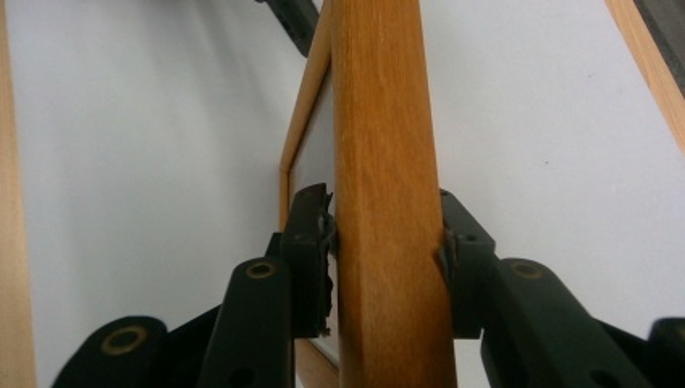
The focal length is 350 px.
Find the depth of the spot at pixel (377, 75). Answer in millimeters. 90 millimeters
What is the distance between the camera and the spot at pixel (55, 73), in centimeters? 24.1 centimeters
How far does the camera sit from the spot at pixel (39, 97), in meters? 0.236 meters
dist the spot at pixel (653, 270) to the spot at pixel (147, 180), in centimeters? 38.2 centimeters
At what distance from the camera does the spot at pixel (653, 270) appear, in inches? 10.7 inches
